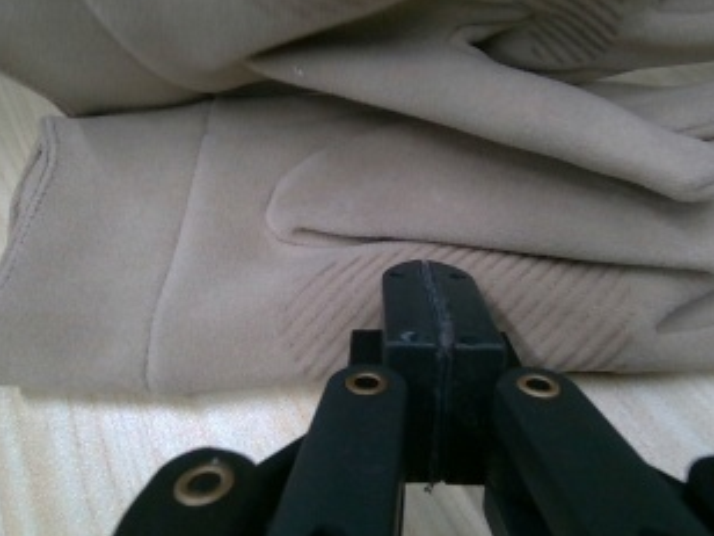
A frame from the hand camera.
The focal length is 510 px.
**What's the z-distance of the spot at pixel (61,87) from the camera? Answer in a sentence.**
The z-distance from the camera to the spot at pixel (61,87) is 131 mm.

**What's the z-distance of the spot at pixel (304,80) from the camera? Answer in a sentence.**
The z-distance from the camera to the spot at pixel (304,80) is 100 mm.

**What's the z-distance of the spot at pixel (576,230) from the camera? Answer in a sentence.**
The z-distance from the camera to the spot at pixel (576,230) is 96 mm.

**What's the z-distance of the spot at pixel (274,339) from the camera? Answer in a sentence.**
The z-distance from the camera to the spot at pixel (274,339) is 99 mm.

